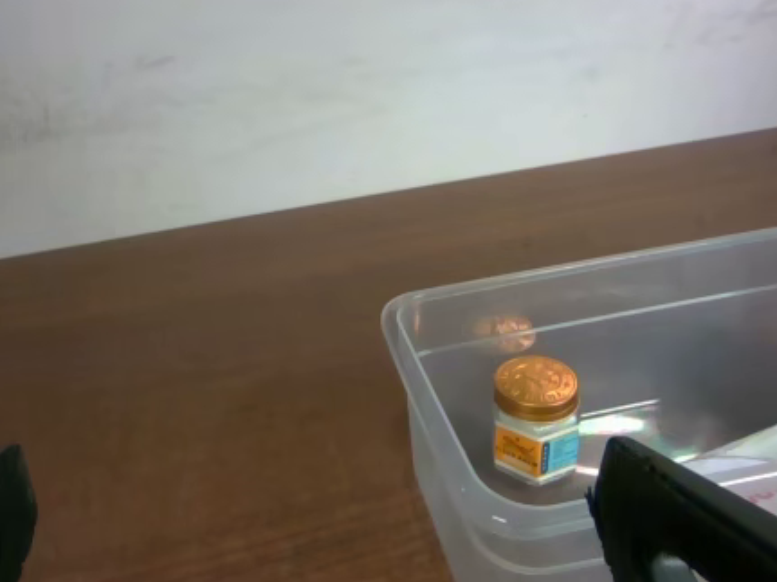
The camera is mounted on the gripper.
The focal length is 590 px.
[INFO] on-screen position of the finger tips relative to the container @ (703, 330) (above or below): below
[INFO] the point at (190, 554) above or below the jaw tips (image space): below
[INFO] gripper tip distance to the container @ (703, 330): 30.4 cm
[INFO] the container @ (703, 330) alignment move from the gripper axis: 20.9 cm right and 9.8 cm down
